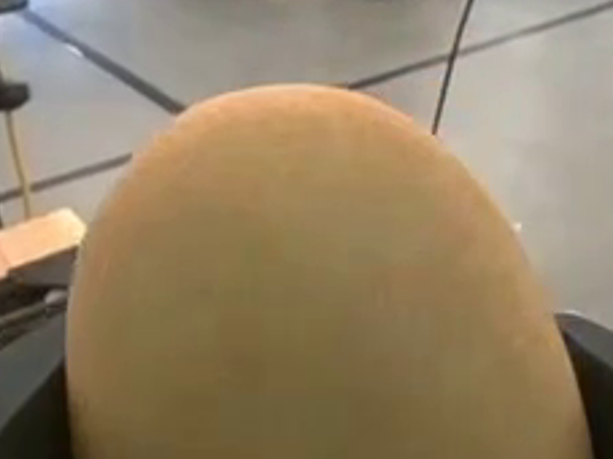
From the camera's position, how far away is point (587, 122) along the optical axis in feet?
9.354

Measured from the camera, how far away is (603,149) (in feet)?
8.829

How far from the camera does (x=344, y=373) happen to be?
80mm

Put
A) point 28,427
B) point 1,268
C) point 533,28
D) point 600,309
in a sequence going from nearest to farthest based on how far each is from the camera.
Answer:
1. point 28,427
2. point 1,268
3. point 600,309
4. point 533,28

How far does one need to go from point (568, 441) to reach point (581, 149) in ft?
9.032

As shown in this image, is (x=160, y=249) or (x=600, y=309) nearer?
(x=160, y=249)

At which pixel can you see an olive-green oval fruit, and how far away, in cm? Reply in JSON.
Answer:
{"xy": [333, 379], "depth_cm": 8.0}

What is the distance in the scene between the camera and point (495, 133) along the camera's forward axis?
112.38 inches

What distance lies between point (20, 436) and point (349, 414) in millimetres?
29

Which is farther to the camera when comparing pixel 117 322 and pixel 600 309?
pixel 600 309

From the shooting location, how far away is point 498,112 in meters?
2.999

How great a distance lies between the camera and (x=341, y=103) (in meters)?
0.093

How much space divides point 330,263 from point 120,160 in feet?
9.480

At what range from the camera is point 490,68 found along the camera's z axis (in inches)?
131.96

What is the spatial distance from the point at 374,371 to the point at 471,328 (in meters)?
0.011

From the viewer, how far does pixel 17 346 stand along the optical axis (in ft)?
0.295

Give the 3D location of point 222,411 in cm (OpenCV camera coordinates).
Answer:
(-0.8, 1.7, 8.0)

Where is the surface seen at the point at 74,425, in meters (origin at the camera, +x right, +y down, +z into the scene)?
(-0.023, 0.019, 0.087)
